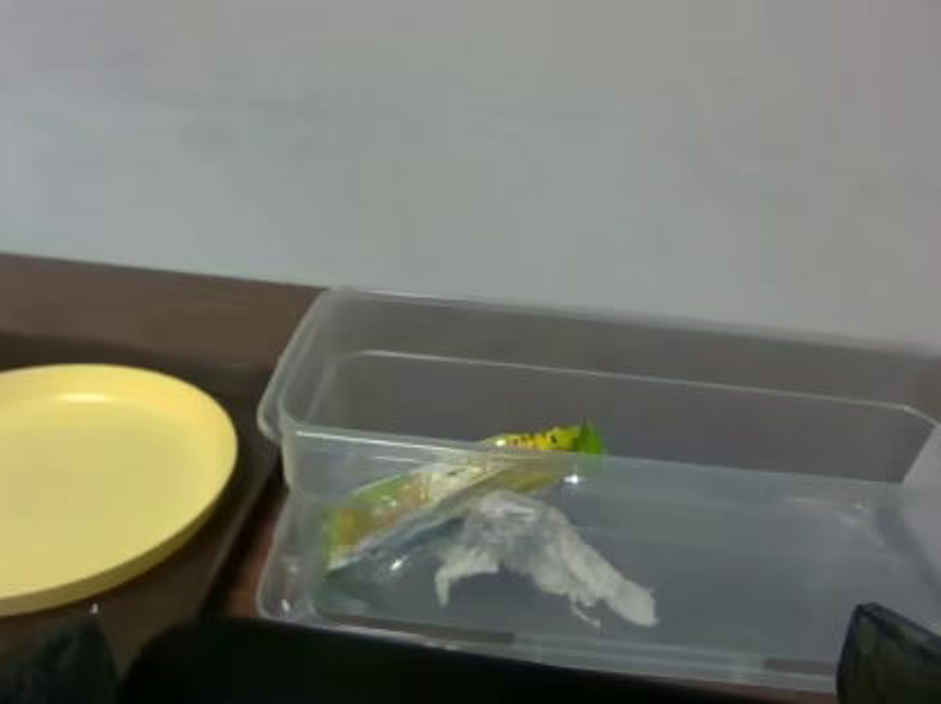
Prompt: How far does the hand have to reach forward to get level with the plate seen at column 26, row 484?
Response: 237mm.

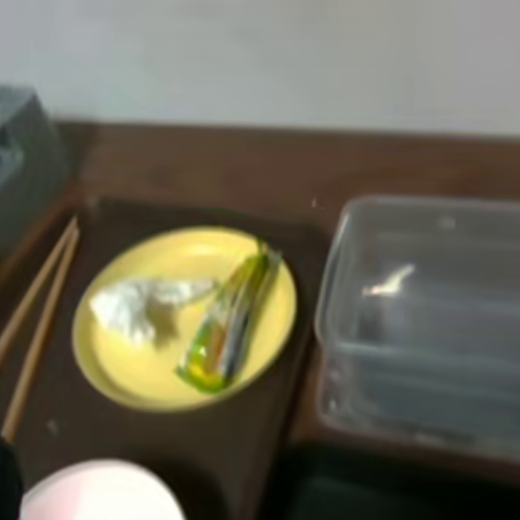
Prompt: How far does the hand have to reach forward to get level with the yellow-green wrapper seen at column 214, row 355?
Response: 271mm.

